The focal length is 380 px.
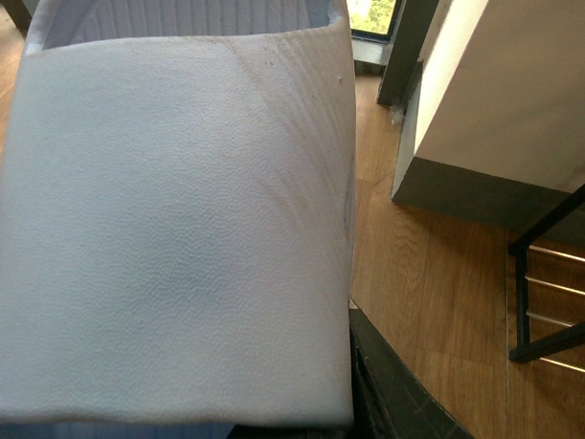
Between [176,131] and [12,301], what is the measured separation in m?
0.040

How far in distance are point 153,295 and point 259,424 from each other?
2.6 centimetres

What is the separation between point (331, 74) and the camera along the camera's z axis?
81 mm

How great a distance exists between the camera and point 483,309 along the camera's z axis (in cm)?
60.5

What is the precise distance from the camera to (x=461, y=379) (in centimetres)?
54.9

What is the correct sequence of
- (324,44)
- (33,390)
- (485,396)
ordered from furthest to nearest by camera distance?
1. (485,396)
2. (324,44)
3. (33,390)

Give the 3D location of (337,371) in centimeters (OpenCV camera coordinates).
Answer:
(0.8, 2.7, 6.8)

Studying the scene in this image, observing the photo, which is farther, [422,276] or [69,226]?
[422,276]

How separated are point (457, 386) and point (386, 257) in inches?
8.58

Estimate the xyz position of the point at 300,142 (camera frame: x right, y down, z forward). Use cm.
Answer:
(0.1, -1.5, 7.2)

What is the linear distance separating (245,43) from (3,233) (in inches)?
2.21

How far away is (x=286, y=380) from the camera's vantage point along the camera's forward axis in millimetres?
63

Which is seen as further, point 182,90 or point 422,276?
point 422,276

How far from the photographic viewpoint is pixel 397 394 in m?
0.065

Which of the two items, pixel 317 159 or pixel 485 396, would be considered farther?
pixel 485 396

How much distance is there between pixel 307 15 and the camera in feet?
0.297

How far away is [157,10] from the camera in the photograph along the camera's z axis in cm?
9.1

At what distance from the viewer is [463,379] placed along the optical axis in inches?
21.63

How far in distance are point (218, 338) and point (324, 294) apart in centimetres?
2.1

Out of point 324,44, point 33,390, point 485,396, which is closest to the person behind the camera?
point 33,390

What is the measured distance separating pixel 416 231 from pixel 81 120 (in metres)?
0.661

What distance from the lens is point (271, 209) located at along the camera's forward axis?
0.219 feet

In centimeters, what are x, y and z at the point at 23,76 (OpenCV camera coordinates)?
(-5.3, -2.8, 7.5)
